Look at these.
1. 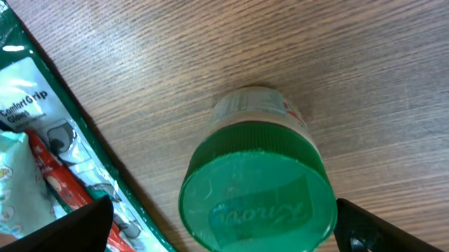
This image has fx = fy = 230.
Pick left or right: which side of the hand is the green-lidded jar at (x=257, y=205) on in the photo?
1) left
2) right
2)
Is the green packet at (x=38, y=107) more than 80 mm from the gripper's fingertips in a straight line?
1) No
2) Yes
2)
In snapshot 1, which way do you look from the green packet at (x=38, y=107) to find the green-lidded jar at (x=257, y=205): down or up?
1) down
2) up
1)
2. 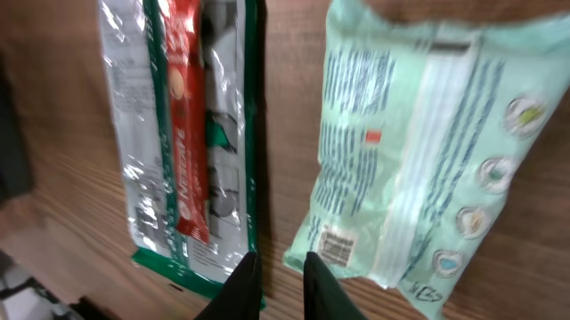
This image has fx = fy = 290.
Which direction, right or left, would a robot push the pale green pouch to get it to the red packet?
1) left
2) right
1)
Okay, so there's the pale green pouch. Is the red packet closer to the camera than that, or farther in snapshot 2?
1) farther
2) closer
1)
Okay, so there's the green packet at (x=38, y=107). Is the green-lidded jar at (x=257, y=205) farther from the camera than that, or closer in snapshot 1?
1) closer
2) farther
1)
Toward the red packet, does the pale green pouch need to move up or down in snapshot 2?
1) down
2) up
2)
